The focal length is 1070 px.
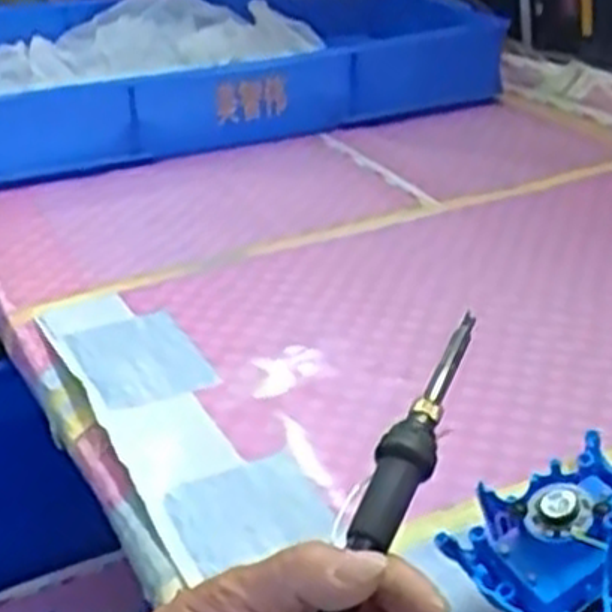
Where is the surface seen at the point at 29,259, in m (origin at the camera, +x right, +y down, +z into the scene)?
(-0.208, -0.034, 0.826)

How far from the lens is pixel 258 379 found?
24.94 inches

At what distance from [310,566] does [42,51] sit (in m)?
0.943

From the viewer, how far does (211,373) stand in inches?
25.31

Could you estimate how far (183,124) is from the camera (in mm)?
965

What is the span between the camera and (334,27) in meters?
1.167

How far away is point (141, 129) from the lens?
3.116ft

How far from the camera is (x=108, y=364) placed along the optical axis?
65.4cm

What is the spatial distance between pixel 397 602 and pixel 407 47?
0.829 m

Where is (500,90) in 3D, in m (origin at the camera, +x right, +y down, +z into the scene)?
(0.195, -0.216, 1.073)

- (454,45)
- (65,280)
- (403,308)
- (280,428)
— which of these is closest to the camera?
(280,428)

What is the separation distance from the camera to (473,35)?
3.364 feet

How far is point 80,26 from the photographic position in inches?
47.58

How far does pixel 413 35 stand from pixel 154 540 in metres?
0.715

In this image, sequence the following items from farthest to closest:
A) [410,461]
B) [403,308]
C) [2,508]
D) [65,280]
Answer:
[2,508]
[65,280]
[403,308]
[410,461]

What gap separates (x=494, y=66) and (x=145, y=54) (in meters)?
0.378

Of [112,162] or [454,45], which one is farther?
[454,45]

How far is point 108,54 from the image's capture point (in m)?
1.183

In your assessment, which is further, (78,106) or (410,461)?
(78,106)

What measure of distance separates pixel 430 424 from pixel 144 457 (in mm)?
202

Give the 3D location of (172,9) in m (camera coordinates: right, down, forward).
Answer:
(-0.148, -0.331, 1.233)

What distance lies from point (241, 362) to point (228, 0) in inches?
27.28

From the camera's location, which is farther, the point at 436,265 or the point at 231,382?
the point at 436,265
